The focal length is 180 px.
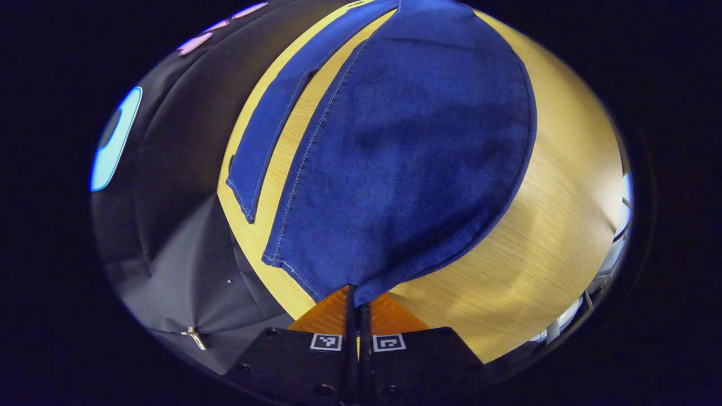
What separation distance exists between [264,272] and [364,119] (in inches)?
11.87

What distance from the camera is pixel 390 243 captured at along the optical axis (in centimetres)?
12.8

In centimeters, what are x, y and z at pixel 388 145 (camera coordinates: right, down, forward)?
(2.2, -5.3, 12.9)

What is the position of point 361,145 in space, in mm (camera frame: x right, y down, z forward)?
(1, -58, 143)

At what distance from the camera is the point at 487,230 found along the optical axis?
0.09 meters

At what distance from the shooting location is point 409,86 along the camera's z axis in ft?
0.37

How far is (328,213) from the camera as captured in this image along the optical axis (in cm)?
16.6

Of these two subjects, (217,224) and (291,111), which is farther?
(217,224)

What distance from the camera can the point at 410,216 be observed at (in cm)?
12.0

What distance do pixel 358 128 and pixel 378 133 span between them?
0.02 meters

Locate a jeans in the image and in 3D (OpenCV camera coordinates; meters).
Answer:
[406, 158], at (0.033, -0.038, 0.121)

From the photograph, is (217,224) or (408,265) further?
(217,224)

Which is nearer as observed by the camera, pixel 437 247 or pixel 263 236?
pixel 437 247

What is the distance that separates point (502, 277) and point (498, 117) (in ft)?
0.39

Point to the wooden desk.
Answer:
(553, 226)

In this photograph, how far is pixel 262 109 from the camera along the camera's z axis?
0.28 meters

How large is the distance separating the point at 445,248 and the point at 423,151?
0.07 meters

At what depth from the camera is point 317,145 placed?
17.7cm

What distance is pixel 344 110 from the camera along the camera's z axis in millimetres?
156
